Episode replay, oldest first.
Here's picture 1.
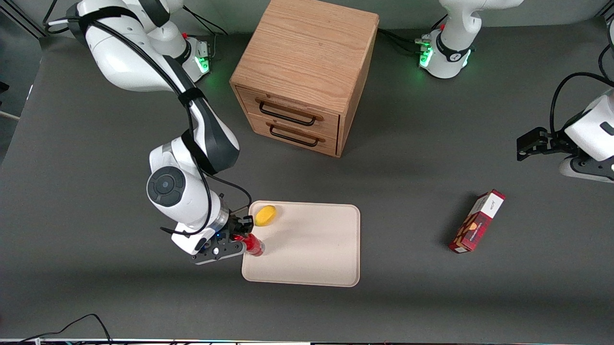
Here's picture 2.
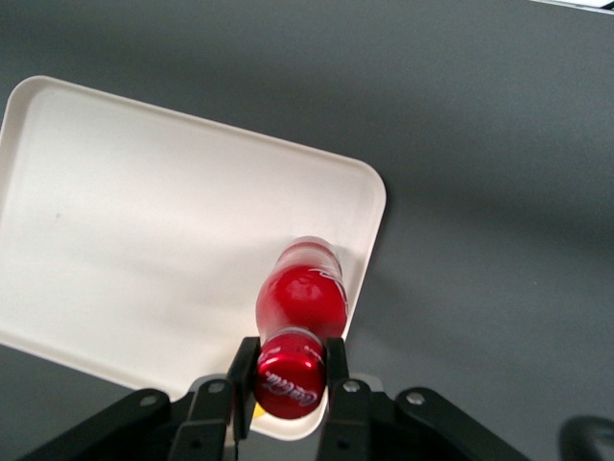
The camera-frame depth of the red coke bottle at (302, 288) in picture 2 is 18 cm.
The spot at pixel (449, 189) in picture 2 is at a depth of 33 cm.
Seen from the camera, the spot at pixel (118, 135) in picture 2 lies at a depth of 36 cm.
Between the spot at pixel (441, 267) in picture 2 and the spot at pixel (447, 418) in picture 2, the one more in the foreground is the spot at pixel (447, 418) in picture 2.
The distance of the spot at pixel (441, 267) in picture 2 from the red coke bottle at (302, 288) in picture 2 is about 20 cm.
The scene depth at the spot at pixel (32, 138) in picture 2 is 37 cm.
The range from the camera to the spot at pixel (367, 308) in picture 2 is 34 cm.
